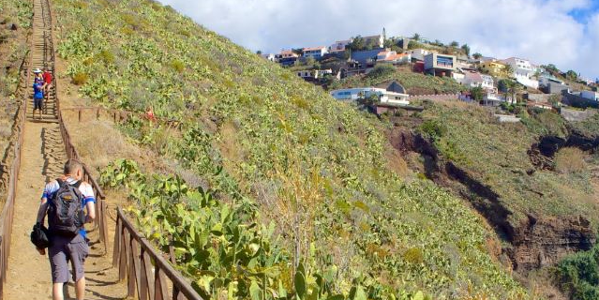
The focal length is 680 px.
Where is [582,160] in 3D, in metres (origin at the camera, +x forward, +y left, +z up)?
(68.74, -29.50, -1.10)

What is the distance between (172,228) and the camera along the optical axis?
9.48 metres

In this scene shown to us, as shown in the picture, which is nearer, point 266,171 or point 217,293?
point 217,293

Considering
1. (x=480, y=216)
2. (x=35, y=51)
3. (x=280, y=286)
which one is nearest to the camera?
(x=280, y=286)

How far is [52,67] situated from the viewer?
23682 millimetres

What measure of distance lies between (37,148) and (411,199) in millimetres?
17821

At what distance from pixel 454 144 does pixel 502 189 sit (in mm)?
5894

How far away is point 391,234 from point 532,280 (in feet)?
99.7

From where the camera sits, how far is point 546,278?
48.9 m

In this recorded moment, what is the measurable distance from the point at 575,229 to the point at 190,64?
34961 mm

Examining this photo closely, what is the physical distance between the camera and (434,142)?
55068 mm

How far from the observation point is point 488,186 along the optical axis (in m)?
52.2

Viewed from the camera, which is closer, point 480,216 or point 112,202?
point 112,202

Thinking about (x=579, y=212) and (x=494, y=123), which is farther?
(x=494, y=123)

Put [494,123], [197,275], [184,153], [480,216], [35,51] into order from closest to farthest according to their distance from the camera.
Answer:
[197,275]
[184,153]
[35,51]
[480,216]
[494,123]

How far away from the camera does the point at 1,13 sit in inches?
1301

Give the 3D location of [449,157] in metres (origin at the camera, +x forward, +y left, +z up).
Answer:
(54.10, -12.07, -0.64)

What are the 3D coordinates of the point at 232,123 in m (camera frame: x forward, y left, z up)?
(24.06, 2.29, 0.91)

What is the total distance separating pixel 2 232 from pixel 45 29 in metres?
26.3

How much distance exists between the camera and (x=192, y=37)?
39.2 meters

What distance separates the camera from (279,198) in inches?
357

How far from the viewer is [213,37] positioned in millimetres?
43632

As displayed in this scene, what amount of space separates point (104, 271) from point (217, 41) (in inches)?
1347
